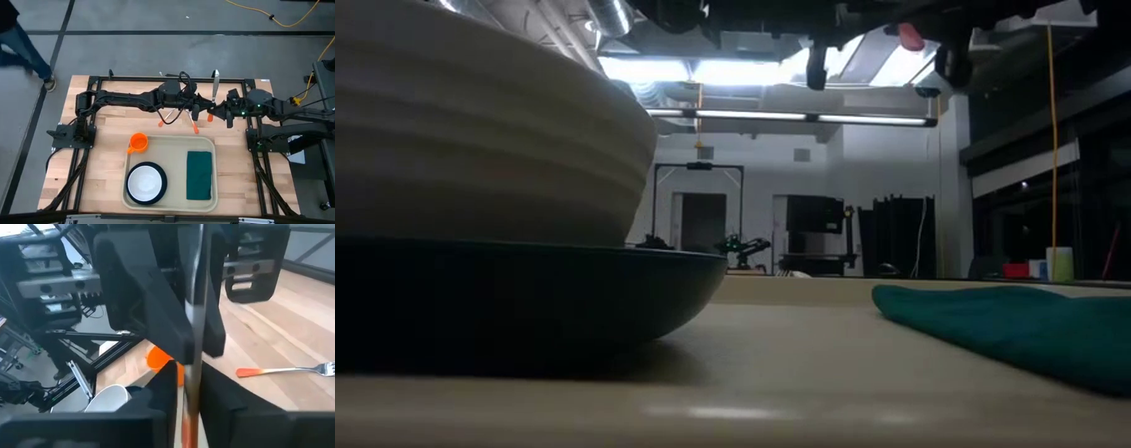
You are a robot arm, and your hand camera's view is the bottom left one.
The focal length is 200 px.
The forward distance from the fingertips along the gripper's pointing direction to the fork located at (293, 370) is 22.5 centimeters.
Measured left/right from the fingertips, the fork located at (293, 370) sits 21.6 centimeters right.
